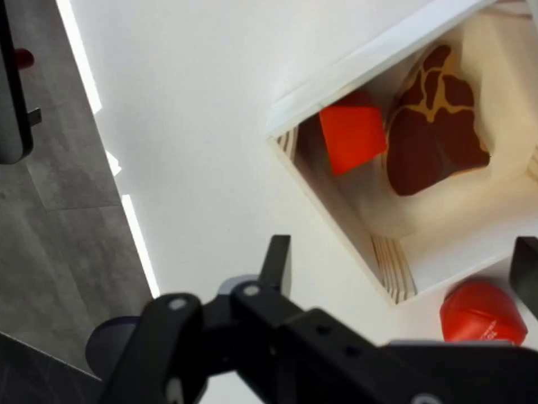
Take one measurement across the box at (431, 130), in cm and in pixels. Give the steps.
Real span ≈ 13.2 cm
Endpoints: (389, 41), (494, 262)
Span in the image = sqrt((494 - 389)^2 + (262 - 41)^2) = 245 px
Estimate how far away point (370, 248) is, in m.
0.261
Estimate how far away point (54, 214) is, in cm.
124.7
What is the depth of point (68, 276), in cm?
135.6
